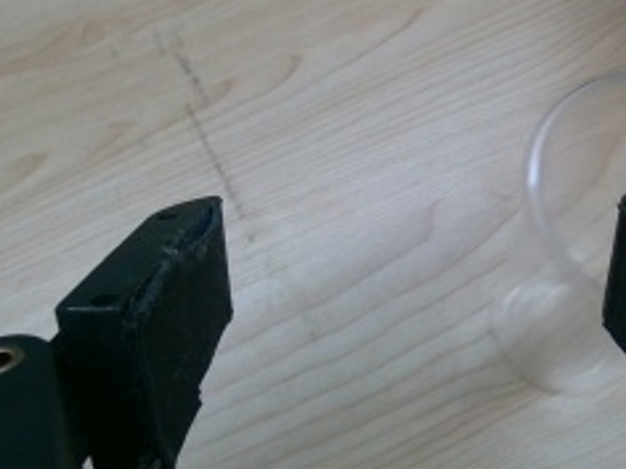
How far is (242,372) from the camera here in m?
0.204

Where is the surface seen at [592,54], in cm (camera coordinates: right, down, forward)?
(13.0, -8.4, 25.6)

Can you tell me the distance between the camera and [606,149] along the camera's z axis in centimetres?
23.2

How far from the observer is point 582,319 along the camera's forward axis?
0.660 ft

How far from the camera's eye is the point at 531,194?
8.89 inches

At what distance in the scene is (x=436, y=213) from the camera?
8.89 inches

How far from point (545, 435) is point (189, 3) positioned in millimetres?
248

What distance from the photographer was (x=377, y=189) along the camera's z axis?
0.763 feet

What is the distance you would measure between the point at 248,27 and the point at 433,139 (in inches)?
4.16

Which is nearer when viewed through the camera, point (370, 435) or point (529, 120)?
point (370, 435)

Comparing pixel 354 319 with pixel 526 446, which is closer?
pixel 526 446

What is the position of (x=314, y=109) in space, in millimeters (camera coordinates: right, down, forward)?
(1, -54, 253)

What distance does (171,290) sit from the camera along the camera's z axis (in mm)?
80

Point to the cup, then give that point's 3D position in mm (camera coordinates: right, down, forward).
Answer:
(561, 329), at (90, 35, 200)

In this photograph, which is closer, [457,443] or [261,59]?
[457,443]

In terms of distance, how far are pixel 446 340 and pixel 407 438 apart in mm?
37

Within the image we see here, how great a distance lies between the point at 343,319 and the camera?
20.9cm

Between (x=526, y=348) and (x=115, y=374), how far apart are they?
0.163 metres
